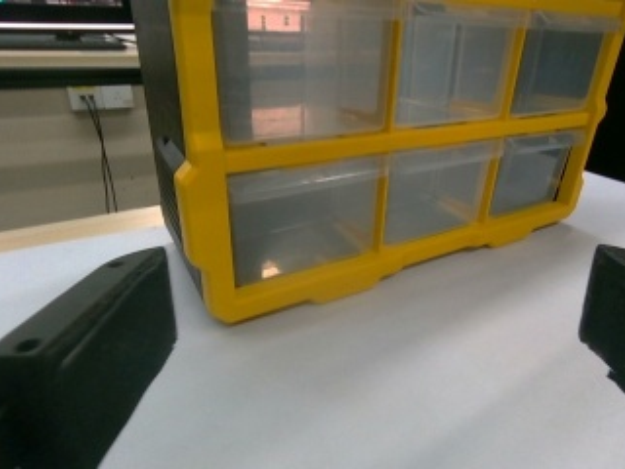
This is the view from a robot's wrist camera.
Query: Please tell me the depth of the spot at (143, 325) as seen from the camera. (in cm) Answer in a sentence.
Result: The distance between the lens and the spot at (143, 325) is 8.2cm.
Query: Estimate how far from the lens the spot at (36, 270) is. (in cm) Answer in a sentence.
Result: The estimated depth of the spot at (36, 270) from the camera is 35.0cm.
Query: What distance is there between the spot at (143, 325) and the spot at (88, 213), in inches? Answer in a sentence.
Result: Going straight from the spot at (143, 325) to the spot at (88, 213) covers 58.0in.
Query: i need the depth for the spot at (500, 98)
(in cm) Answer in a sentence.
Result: The range from the camera to the spot at (500, 98) is 34.0cm.
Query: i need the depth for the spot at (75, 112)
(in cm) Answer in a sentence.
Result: The spot at (75, 112) sits 126.2cm from the camera.
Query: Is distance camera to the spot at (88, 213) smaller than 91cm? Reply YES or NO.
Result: NO.
